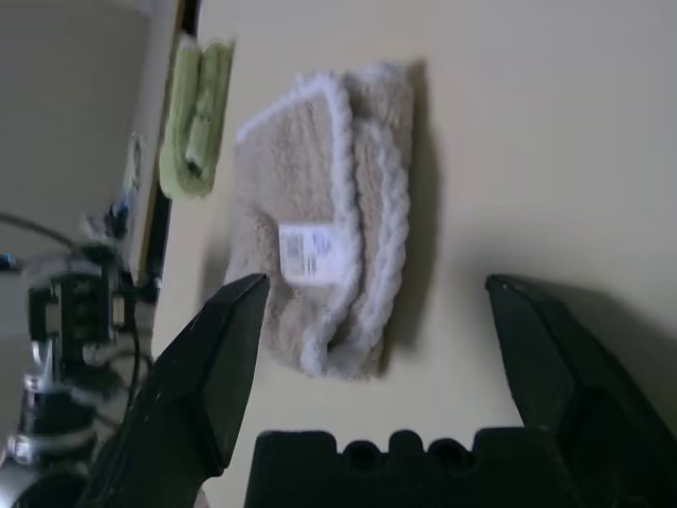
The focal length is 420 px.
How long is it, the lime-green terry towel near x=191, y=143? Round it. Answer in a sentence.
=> A ruler laid along the lime-green terry towel near x=191, y=143 would read about 16 centimetres.
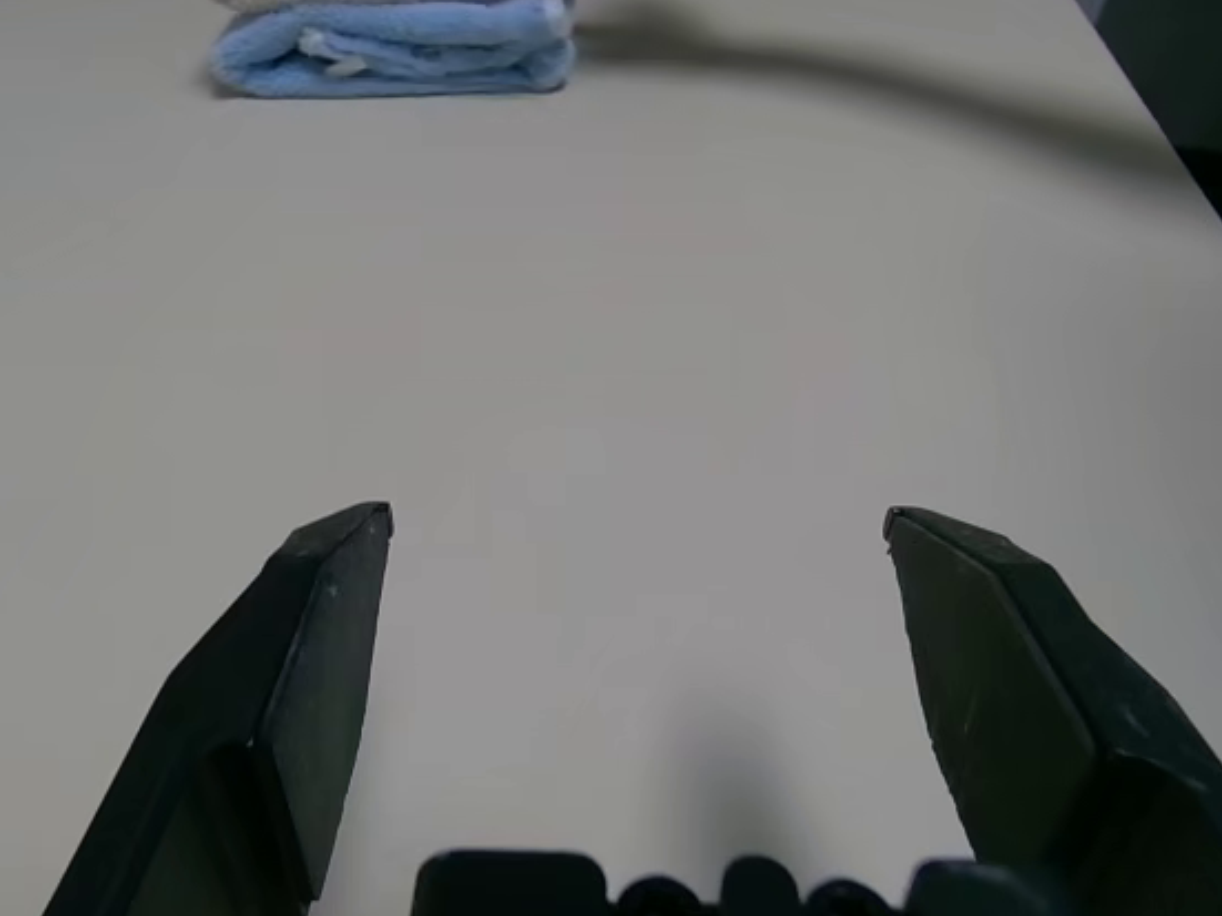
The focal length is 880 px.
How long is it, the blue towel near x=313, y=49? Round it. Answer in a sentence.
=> A ruler laid along the blue towel near x=313, y=49 would read about 17 centimetres.
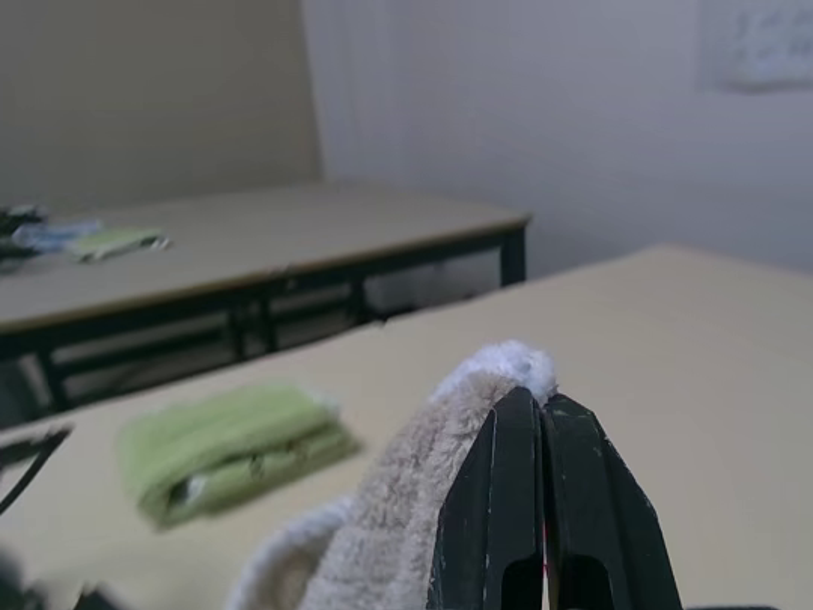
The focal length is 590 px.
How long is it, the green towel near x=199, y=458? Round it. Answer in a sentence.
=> A ruler laid along the green towel near x=199, y=458 would read about 17 centimetres.
